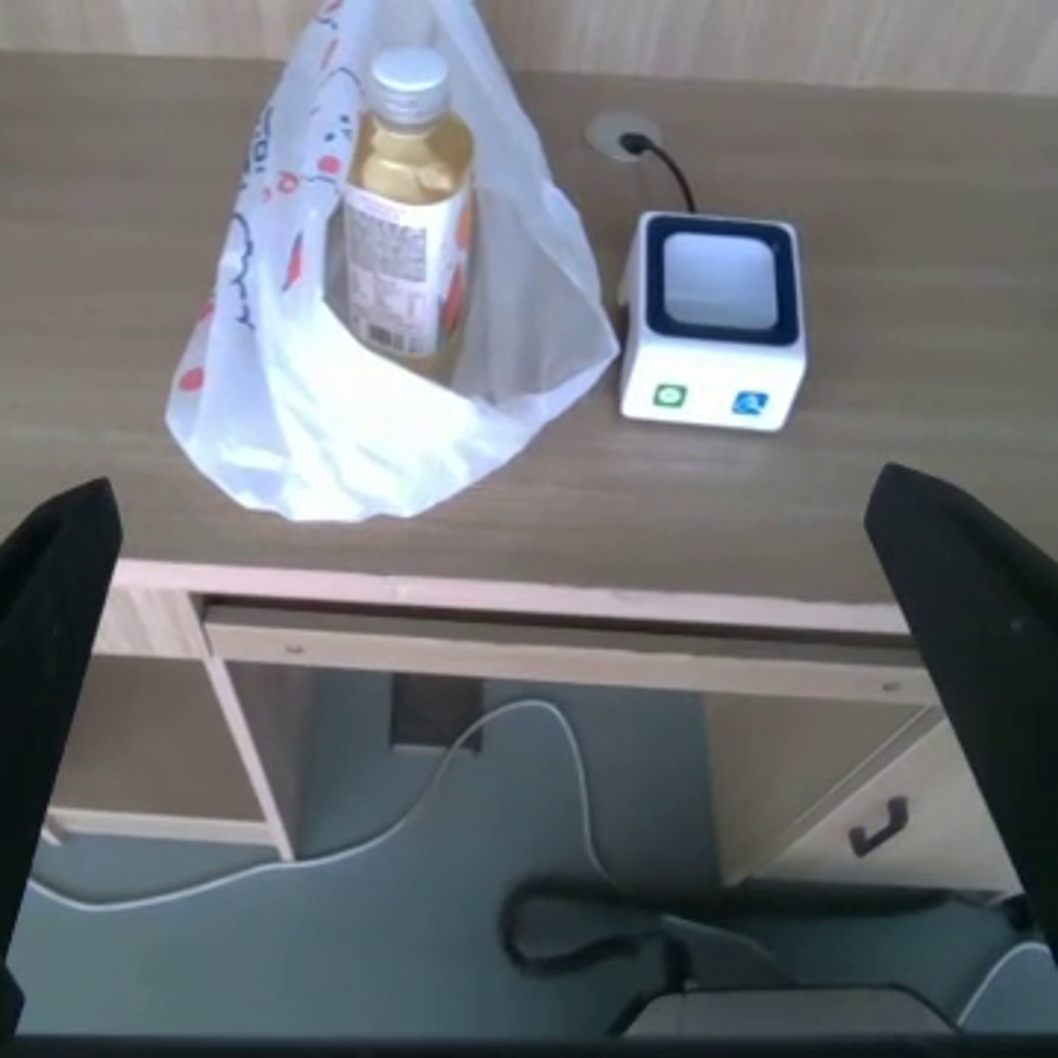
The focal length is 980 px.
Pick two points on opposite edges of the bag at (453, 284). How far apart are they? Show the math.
True span ≈ 21.9 cm
Endpoints: (233, 214), (614, 336)
Span in the image = √((614 − 233)² + (336 − 214)²) = 400 px
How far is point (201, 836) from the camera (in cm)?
112.9
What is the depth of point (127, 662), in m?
1.137
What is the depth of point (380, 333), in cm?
57.0
